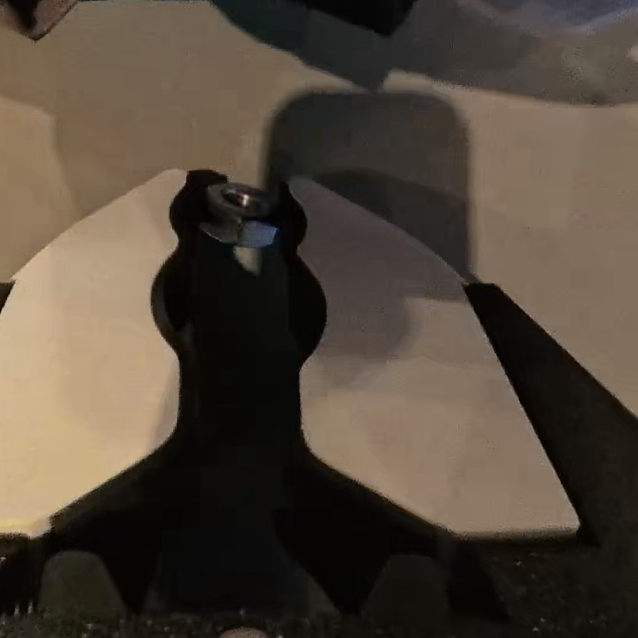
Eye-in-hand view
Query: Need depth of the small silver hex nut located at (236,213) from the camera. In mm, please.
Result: 120 mm
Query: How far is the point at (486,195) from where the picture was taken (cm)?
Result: 15.5 cm
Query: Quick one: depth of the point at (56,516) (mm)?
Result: 64 mm
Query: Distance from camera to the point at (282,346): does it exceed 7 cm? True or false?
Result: True
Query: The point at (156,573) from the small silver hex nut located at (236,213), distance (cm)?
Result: 7.5 cm
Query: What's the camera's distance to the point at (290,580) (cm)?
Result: 13.8 cm
